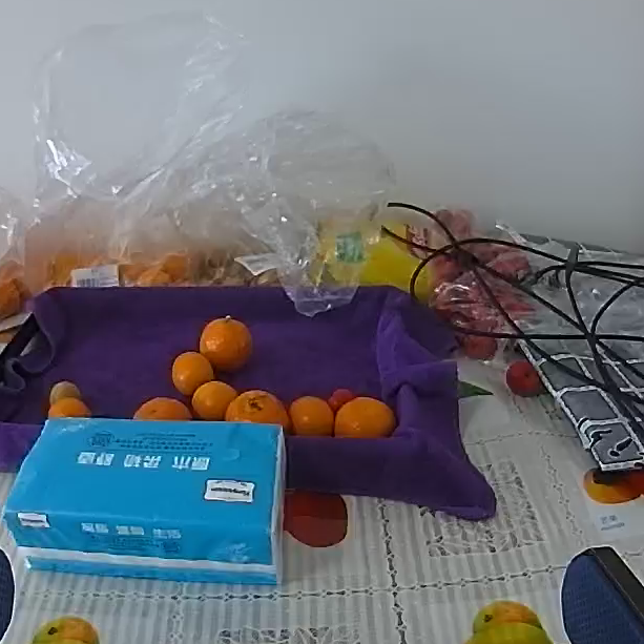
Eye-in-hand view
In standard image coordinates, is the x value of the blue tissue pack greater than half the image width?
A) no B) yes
A)
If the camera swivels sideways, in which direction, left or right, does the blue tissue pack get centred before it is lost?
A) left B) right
A)
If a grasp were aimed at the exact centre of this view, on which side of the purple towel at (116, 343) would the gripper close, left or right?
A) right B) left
A)
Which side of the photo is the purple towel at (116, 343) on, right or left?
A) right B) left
B)
